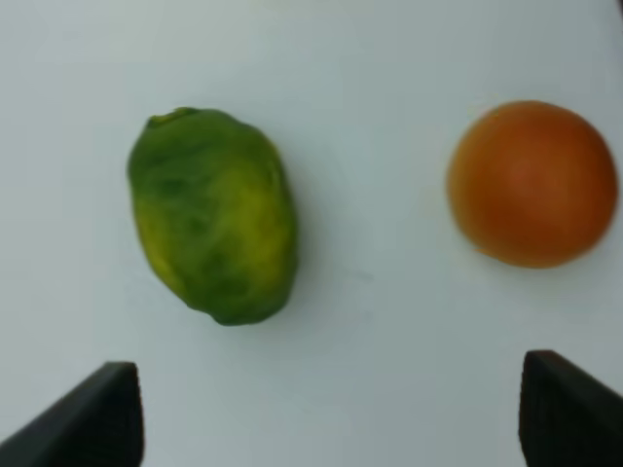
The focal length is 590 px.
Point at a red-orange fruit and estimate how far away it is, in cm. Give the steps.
Position in the image: (532, 184)
Opposite edges: (507, 263), (559, 107)
Size in pixels = √((559 - 507)² + (263 - 107)²) = 164 px
Actual size ≈ 6.4 cm
Distance from the camera = focal length · actual size / size in pixels = 590 · 6.4 / 164 = 23.0 cm
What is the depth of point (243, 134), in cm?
21.2
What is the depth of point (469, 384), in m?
0.275
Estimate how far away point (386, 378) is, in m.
0.273
